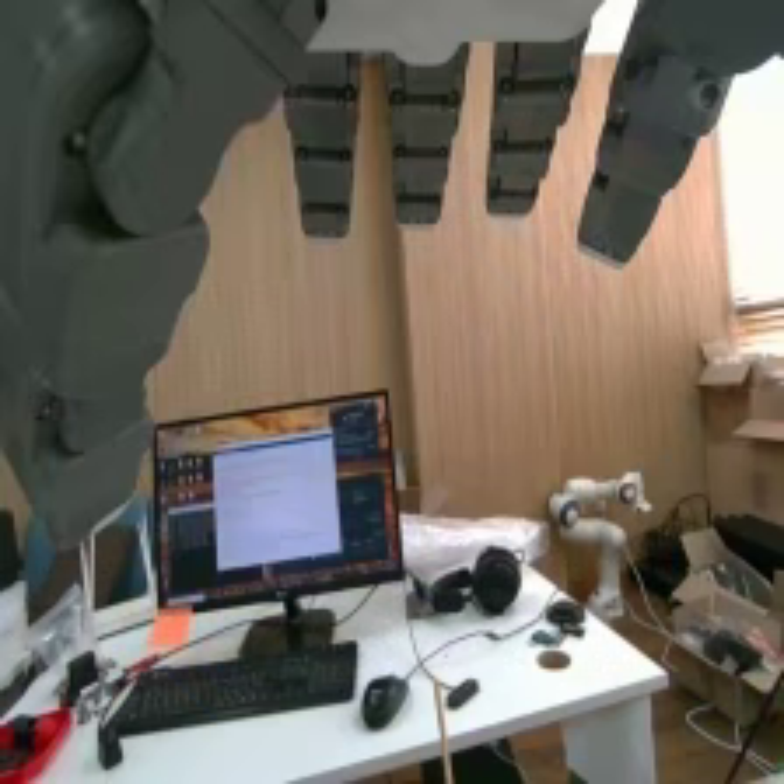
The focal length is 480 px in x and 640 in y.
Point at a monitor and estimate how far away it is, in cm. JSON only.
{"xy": [288, 502], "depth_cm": 105.2}
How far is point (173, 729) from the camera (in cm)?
81.5
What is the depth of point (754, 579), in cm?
206.3
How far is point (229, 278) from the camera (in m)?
2.617
